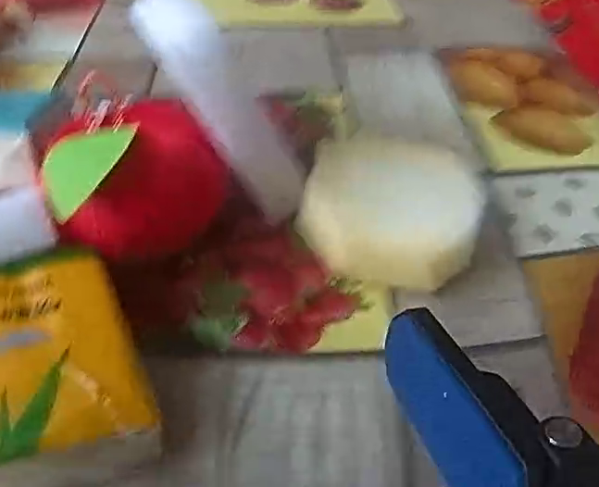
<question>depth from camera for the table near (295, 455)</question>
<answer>16.0 centimeters</answer>
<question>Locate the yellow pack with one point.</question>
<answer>(50, 372)</answer>
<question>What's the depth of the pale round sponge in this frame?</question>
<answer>19.7 centimeters</answer>
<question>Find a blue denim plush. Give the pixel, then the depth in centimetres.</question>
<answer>I can't spot any blue denim plush.</answer>
